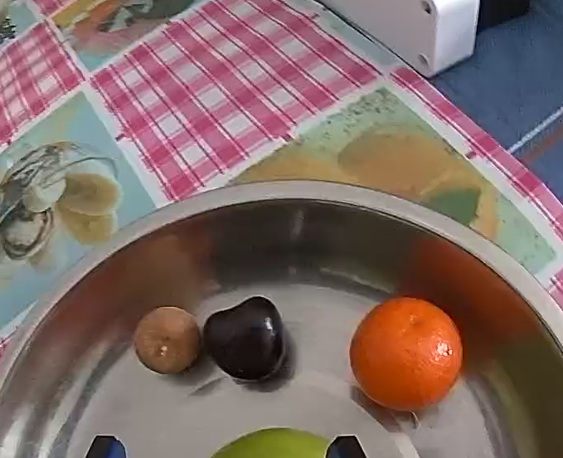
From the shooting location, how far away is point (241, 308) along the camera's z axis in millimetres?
176

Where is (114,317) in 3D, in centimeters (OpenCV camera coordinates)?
(-6.7, 3.5, 19.4)

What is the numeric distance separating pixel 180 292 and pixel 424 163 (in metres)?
0.118

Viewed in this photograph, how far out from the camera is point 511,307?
0.152 meters

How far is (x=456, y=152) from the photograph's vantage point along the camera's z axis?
0.707ft

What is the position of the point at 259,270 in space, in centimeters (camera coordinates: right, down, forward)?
(-0.9, 1.6, 19.8)

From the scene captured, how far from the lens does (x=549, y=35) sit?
24.1 centimetres

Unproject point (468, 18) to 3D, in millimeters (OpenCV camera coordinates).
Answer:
(89, -101, 215)

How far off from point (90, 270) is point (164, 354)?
44 mm

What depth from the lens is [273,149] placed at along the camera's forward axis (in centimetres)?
23.4

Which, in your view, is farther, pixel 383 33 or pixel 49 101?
pixel 49 101

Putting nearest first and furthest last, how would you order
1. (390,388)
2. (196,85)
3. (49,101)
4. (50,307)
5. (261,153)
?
(390,388), (50,307), (261,153), (196,85), (49,101)

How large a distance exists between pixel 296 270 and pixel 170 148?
0.100m

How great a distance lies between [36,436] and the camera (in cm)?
17.6

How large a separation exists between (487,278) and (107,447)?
124 mm

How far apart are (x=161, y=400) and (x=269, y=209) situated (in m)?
0.086

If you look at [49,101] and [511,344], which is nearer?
[511,344]

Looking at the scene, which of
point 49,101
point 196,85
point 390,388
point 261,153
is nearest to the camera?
point 390,388

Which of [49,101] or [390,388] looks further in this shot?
[49,101]

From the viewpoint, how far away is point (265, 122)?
0.245 m

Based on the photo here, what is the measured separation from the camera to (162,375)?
0.631 ft

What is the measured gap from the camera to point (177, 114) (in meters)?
0.260

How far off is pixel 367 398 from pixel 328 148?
11.1cm
